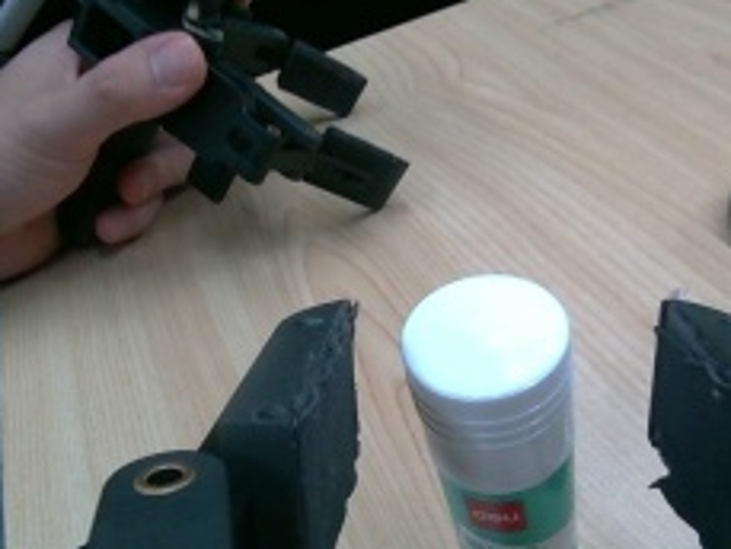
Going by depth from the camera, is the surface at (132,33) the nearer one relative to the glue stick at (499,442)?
No
